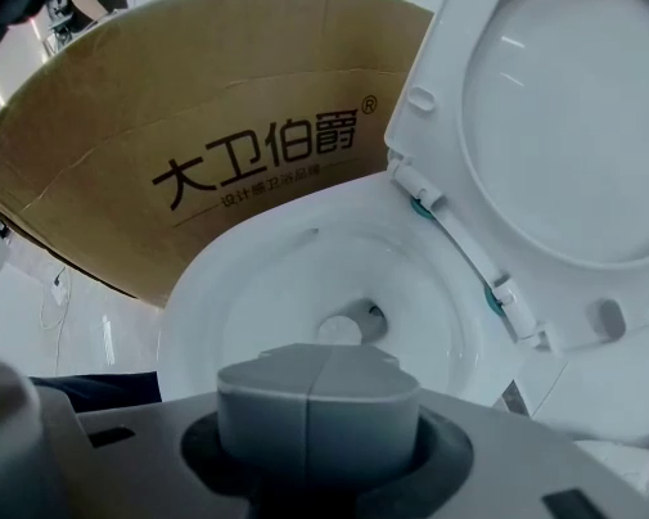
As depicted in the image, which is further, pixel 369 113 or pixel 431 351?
pixel 369 113

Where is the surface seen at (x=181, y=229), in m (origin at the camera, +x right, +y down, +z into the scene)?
(-0.249, -0.058, 0.300)

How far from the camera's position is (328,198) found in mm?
270

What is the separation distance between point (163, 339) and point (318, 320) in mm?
260

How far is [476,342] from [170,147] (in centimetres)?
45.6

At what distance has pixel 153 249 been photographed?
0.29m

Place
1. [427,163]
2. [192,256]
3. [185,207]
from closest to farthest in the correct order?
[427,163] < [185,207] < [192,256]

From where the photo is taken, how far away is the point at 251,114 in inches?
8.96

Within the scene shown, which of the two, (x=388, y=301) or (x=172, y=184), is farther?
(x=388, y=301)

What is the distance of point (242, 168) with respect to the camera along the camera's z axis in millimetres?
284

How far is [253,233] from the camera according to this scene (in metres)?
0.24

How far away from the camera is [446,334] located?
0.24m

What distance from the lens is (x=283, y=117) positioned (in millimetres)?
253

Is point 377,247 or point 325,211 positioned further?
point 377,247

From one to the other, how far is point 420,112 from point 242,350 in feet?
1.26

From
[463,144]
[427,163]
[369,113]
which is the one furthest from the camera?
[369,113]

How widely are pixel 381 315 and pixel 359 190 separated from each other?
10.92 inches

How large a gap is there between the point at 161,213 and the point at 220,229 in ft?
0.36

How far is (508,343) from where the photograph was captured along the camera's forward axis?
17.1 centimetres

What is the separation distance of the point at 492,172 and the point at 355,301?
31.7cm

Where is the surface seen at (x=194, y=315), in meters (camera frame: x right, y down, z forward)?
(-0.148, 0.060, 0.192)

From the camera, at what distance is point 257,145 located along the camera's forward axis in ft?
0.88

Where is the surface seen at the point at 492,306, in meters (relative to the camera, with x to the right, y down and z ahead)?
(0.209, 0.053, 0.188)
